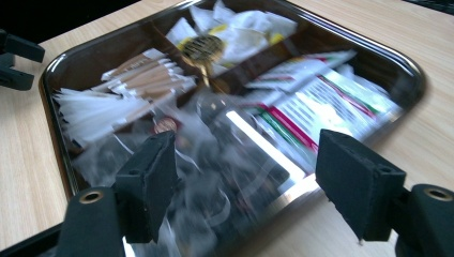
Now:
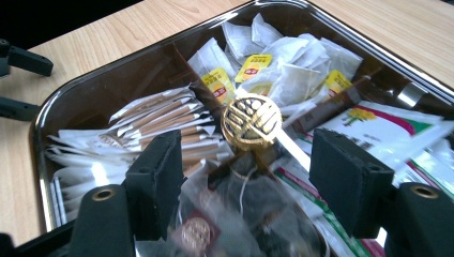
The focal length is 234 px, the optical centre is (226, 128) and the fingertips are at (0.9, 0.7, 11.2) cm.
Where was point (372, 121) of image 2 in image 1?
[301, 61]
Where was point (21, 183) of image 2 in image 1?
[28, 140]
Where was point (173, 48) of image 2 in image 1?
[152, 26]
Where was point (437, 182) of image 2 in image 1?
[340, 88]
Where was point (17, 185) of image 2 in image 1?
[25, 142]
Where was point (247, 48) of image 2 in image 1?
[210, 23]
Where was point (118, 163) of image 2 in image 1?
[108, 98]
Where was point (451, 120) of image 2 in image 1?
[353, 51]
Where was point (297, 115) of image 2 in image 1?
[244, 58]
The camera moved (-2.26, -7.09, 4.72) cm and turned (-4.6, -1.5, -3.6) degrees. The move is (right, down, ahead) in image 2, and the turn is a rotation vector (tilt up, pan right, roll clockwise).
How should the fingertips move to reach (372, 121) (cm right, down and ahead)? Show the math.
Same point in image 1: (301, 61)
Lens distortion: small
With the camera's turn undone = (301, 61) rotated by (4.6, 1.5, 3.6) degrees = (315, 45)
Parallax in y = 45 − 121 = -76 px
Pixels from centre = 45 − 128 = -83 px
Depth = (focal length × move down − pixels from centre × move ahead) ÷ parallax = (234 × (-7.09) − (-83) × 4.72) ÷ (-76) = (-1659.06 − (-391.76)) ÷ (-76) = -1267.3 ÷ (-76) = 16.7 cm
Right of the camera = (x − centre x) × depth ÷ focal length = (372 − 226) × 16.7 ÷ 234 = 10.4 cm
Down from the camera = (y − centre y) × depth ÷ focal length = (121 − 128) × 16.7 ÷ 234 = -0.5 cm
Offset = (right, down, depth) − fingertips = (10.4, -0.5, 16.7) − (0.9, 0.7, 11.2) = (9.5, -1.2, 5.5) cm
Between the fingers? no
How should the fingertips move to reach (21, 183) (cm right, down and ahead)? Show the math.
Same point in image 1: (28, 140)
Lens distortion: small
With the camera's turn undone = (28, 140) rotated by (4.6, 1.5, 3.6) degrees = (38, 109)
Parallax in y = 109 − 183 = -74 px
Pixels from centre = 109 − 128 = -19 px
Depth = (focal length × move down − pixels from centre × move ahead) ÷ parallax = (234 × (-7.09) − (-19) × 4.72) ÷ (-74) = (-1659.06 − (-89.68)) ÷ (-74) = -1569.38 ÷ (-74) = 21.2 cm
Right of the camera ≈ -18.8 cm
Down from the camera ≈ 5.1 cm
Offset = (right, down, depth) − fingertips = (-18.8, 5.1, 21.2) − (0.9, 0.7, 11.2) = (-19.7, 4.4, 10.0) cm
Between the fingers? no
